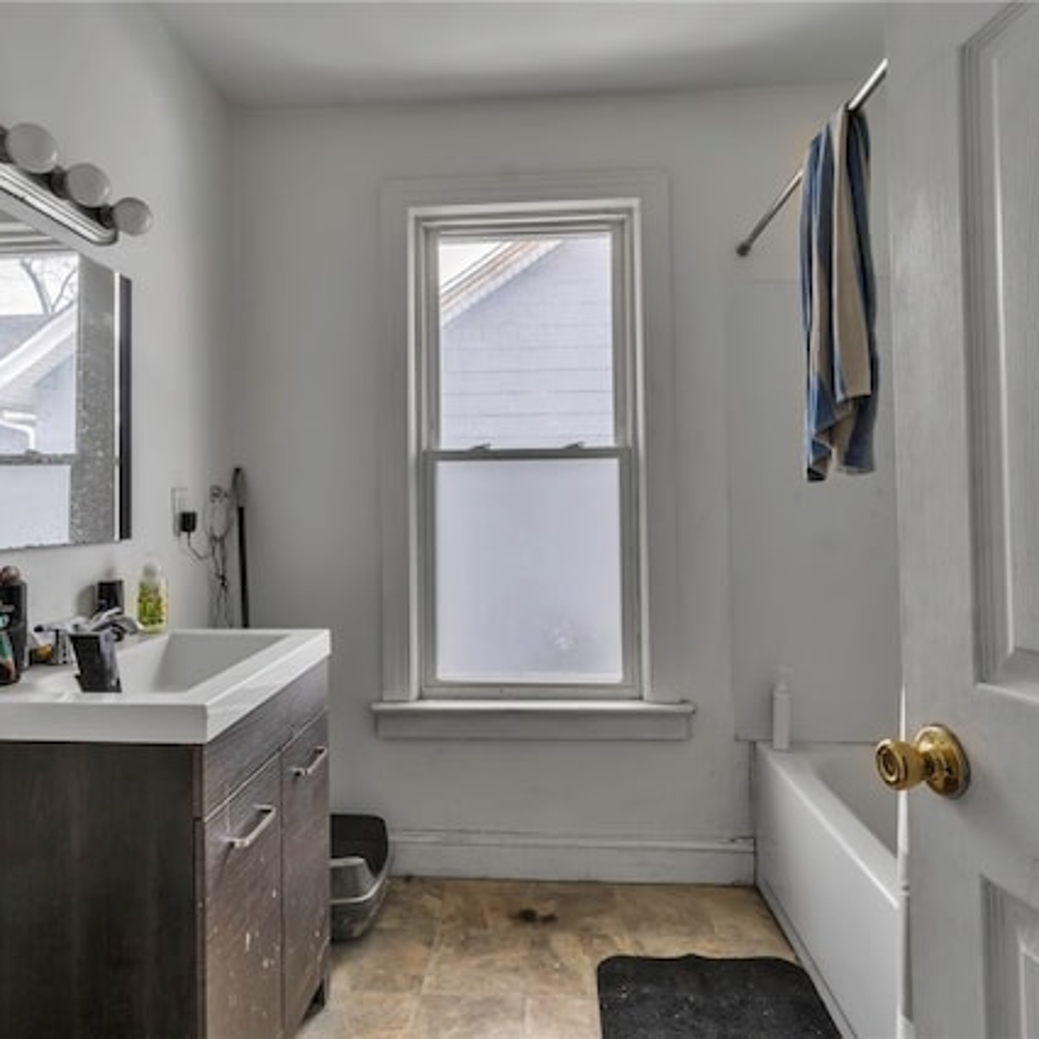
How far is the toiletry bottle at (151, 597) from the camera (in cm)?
176.1
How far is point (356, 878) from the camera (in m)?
1.968
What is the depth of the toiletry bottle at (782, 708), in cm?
221.5
